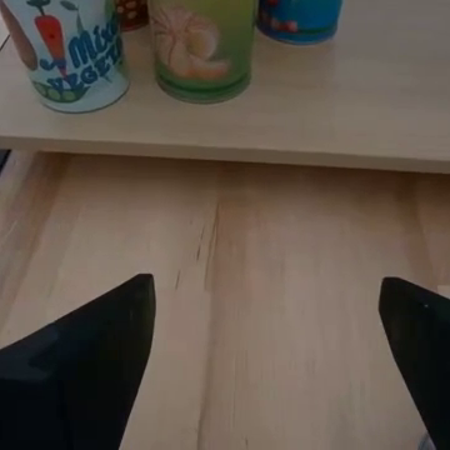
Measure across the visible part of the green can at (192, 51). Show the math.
Actual size ≈ 6.0 cm
Opposite edges: (154, 51), (250, 51)
Size in the image = 250 − 154 = 96 px
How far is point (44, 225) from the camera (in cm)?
26.3
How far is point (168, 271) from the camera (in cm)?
24.9
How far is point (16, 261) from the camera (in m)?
0.25
